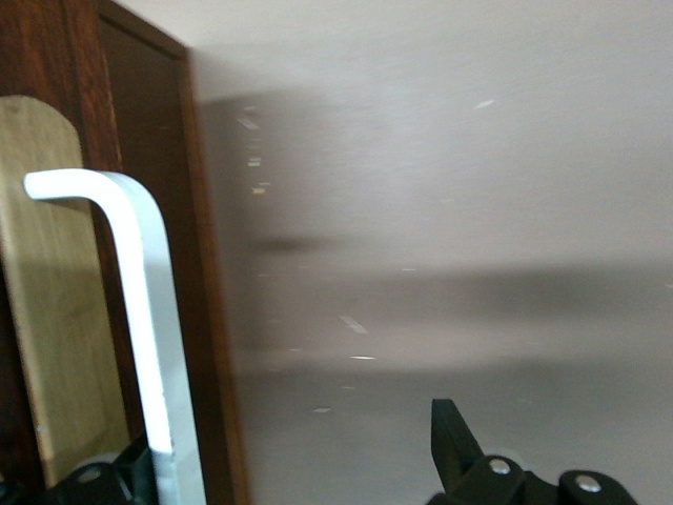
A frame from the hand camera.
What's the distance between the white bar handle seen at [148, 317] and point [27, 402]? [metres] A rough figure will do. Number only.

0.05

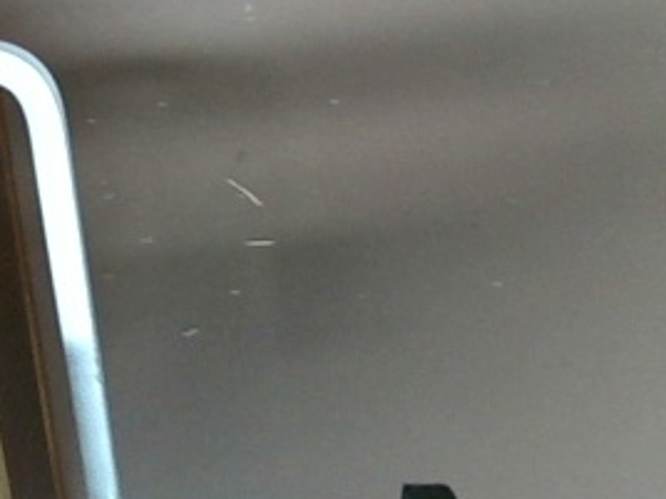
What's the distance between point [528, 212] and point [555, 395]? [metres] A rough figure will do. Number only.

0.09

